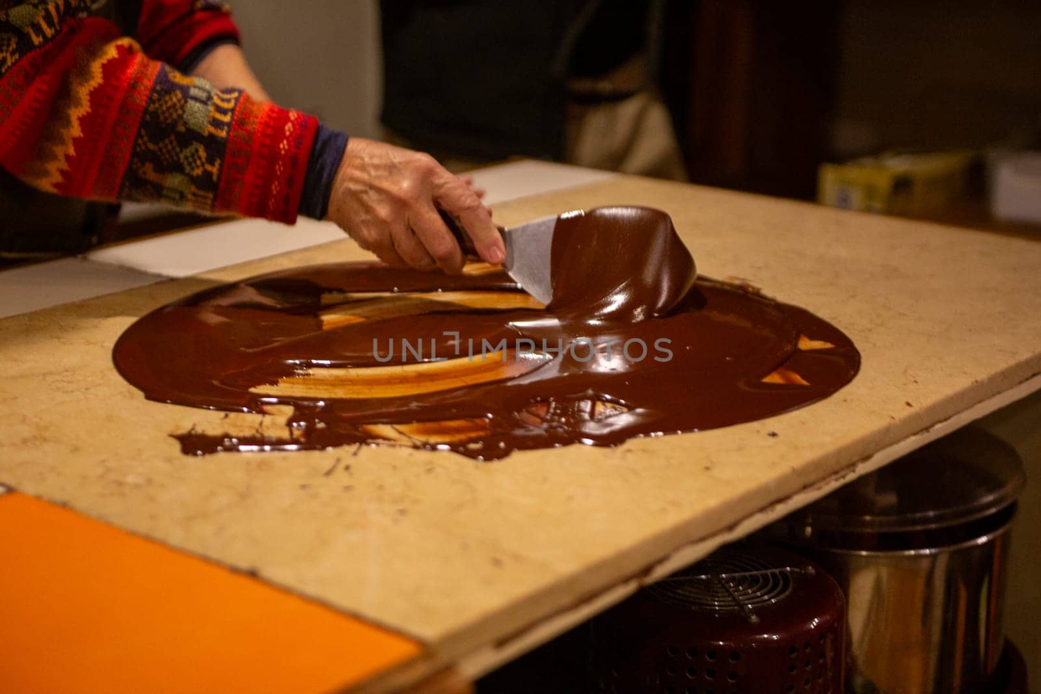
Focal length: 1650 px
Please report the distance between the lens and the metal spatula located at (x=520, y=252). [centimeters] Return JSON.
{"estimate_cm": 130.0}
